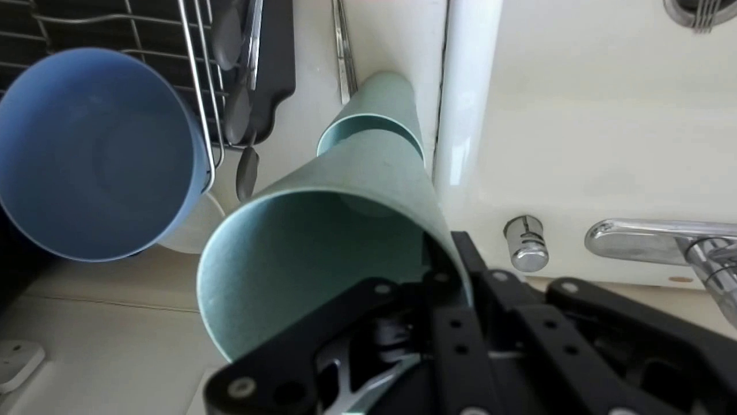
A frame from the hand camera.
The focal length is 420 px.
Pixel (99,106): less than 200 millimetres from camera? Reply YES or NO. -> NO
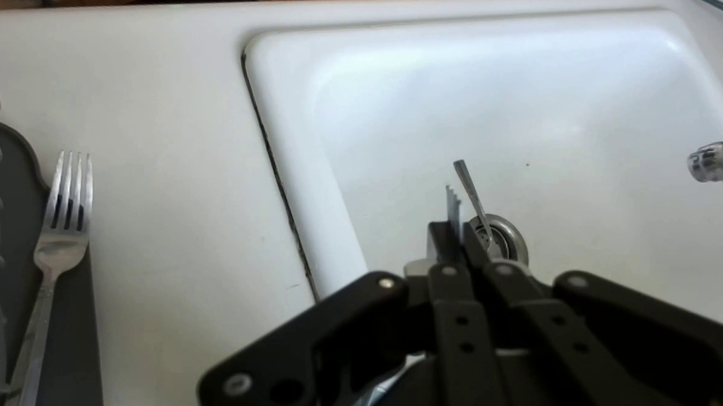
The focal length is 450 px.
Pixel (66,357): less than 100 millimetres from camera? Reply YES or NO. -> NO
